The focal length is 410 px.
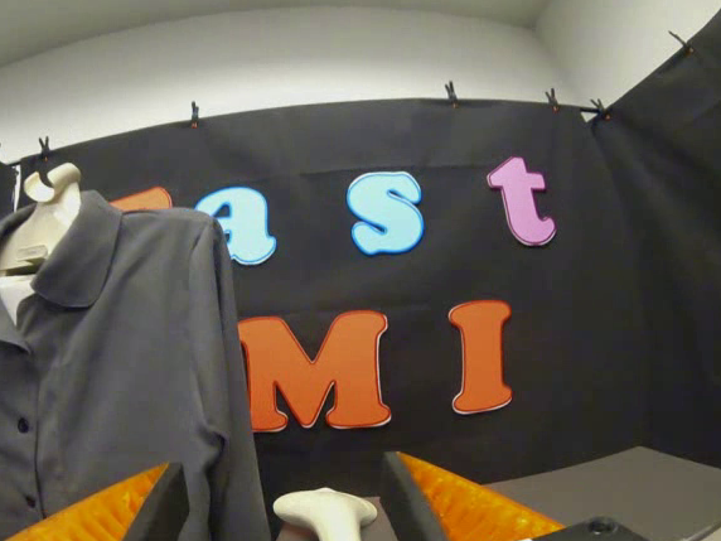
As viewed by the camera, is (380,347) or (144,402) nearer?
(144,402)

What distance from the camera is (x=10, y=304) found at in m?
0.326

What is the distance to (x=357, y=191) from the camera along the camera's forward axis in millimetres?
1086

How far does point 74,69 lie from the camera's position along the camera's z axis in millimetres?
1858

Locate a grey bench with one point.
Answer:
(648, 501)

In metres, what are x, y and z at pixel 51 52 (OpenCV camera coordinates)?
(-2.040, -1.870, 1.899)

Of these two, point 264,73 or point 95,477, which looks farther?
point 264,73

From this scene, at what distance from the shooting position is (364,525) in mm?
394

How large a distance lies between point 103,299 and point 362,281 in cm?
71.9

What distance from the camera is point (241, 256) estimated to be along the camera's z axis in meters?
1.000

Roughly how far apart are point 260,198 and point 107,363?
0.807m

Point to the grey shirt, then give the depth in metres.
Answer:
(92, 368), 0.312 metres

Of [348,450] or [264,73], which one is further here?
[264,73]

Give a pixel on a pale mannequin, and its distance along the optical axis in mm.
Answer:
(46, 218), 386 mm

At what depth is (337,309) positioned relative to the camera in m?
0.984

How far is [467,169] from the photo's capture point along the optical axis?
1140 millimetres

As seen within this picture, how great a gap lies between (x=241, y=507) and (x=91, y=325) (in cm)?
24.3

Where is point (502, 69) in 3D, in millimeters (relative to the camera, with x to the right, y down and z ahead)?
(907, -1363, 2101)

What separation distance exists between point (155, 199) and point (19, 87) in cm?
218.6

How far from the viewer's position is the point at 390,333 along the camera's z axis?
0.987 m
